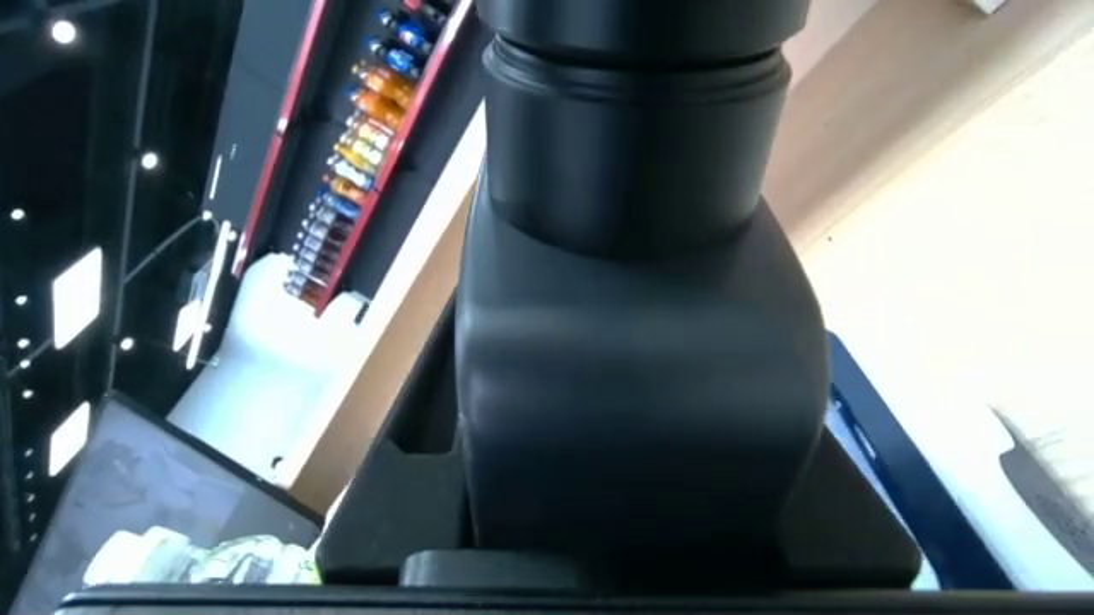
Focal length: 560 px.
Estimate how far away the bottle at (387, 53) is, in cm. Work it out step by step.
Real span ~ 20.2 cm
Edge pixels: (366, 43), (421, 71)
Apparent span = sqrt((421 - 366)**2 + (71 - 43)**2) = 62 px
Depth = focal length * real span / apparent span = 560 * 20.2 / 62 = 182.5 cm
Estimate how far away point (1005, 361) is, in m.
0.187
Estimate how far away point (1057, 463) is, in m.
0.162
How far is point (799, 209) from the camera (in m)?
0.327
